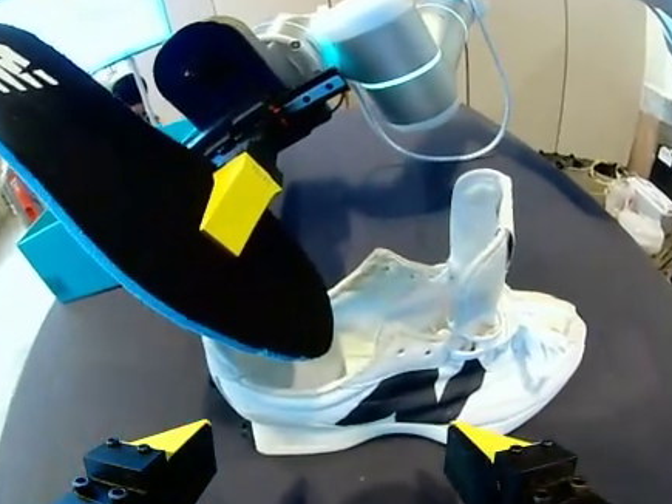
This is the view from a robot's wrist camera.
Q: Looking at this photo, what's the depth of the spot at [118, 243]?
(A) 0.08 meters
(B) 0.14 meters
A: A
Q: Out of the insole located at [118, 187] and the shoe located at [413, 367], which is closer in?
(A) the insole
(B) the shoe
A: A
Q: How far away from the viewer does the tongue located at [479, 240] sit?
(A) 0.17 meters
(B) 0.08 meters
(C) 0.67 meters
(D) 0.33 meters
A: A
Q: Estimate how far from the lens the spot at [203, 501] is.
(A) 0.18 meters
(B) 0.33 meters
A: A
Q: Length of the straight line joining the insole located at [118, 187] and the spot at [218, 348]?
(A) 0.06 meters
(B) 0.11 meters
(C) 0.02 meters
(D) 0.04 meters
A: B
